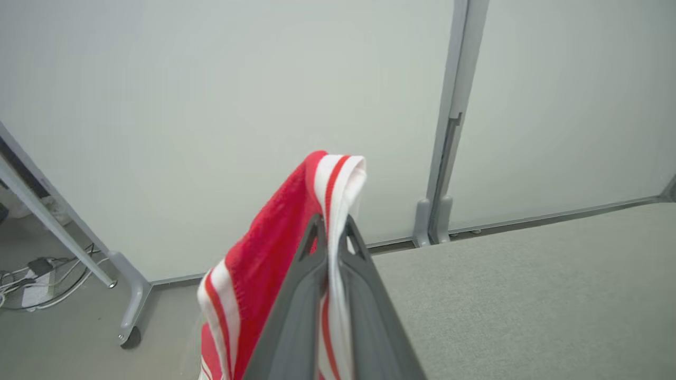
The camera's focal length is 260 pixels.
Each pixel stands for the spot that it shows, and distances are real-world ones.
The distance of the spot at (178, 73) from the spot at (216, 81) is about 72 mm.
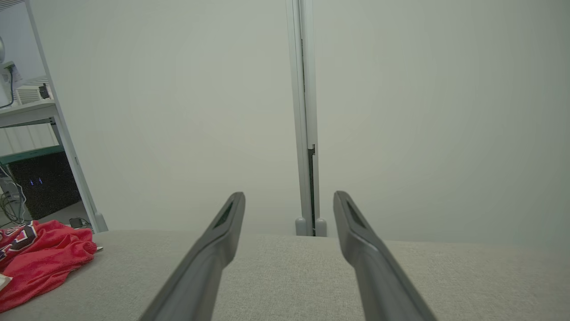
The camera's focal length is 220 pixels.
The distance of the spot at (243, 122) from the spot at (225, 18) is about 317 mm.
